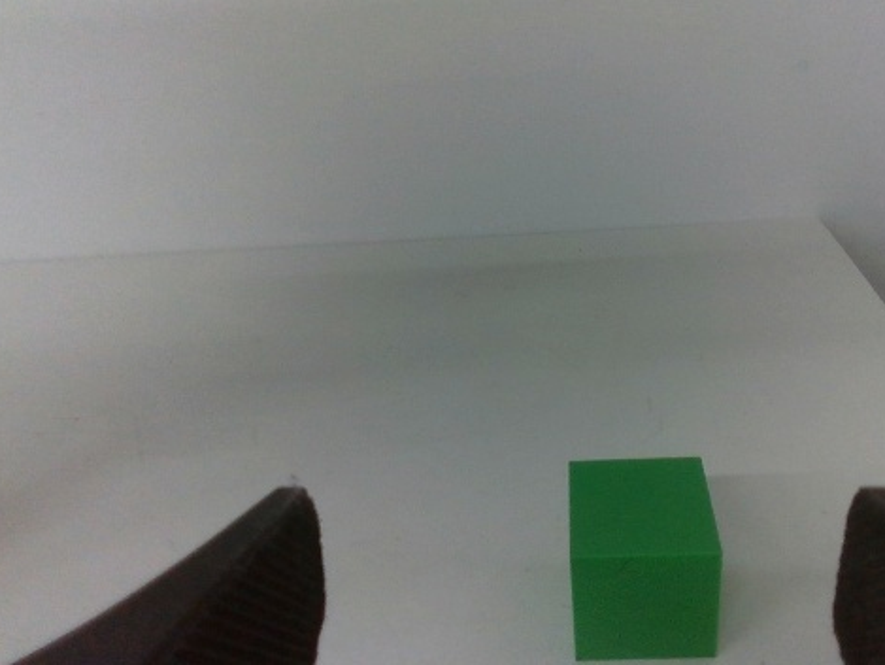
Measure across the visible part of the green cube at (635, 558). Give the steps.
Physical size: about 5.0 cm
Edges: (571, 560), (722, 557)
Size in pixels = sqrt((722 - 571)^2 + (560 - 557)^2) = 151 px
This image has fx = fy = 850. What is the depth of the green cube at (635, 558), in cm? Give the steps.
Distance from the camera = focal length * physical size / size in pixels = 850 * 5.0 / 151 = 28.1 cm
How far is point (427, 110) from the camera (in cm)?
60.7
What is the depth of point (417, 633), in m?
0.335
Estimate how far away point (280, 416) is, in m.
0.458
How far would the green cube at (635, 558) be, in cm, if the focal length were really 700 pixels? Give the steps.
Distance from the camera = focal length * physical size / size in pixels = 700 * 5.0 / 151 = 23.2 cm
